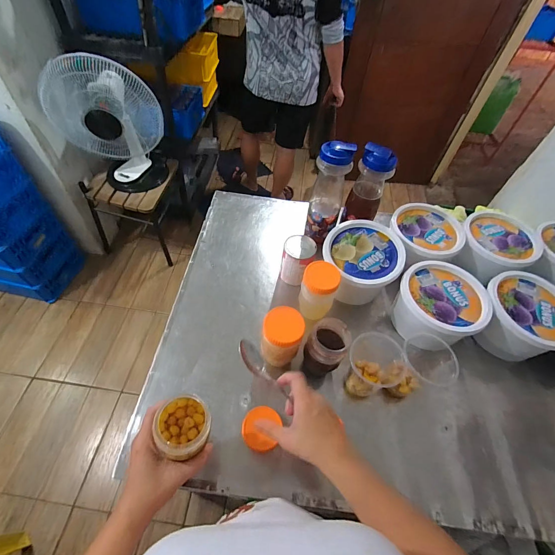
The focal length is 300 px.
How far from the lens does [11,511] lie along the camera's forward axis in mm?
1131

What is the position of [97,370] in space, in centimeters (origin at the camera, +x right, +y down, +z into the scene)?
(-87.0, 45.1, 145.3)

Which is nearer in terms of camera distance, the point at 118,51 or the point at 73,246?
the point at 118,51

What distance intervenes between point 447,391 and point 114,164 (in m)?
1.739

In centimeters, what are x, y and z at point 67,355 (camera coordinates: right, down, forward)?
(-105.0, 38.8, 149.6)

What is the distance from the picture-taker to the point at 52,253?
5.194 feet

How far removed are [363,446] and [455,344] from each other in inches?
12.96

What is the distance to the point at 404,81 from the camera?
2.171 m

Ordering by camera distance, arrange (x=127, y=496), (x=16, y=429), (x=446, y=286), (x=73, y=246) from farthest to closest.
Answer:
1. (x=73, y=246)
2. (x=16, y=429)
3. (x=446, y=286)
4. (x=127, y=496)

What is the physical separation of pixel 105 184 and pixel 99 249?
0.484 m

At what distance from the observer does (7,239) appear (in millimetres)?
1317

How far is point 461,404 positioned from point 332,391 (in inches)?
10.55

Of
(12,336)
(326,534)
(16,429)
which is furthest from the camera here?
(12,336)

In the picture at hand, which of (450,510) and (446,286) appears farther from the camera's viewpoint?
(446,286)

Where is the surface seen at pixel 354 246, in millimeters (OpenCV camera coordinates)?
(175, -71, 696)

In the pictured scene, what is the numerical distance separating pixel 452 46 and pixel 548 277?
190.7 centimetres

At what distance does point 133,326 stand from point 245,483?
1.302 m

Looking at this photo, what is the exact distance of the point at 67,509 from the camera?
45.28 inches

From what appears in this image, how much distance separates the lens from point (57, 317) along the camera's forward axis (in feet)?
5.313

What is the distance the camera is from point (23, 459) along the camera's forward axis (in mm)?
1219

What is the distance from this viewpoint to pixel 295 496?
50.7 cm

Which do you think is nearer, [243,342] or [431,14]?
[243,342]

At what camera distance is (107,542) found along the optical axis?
0.338m
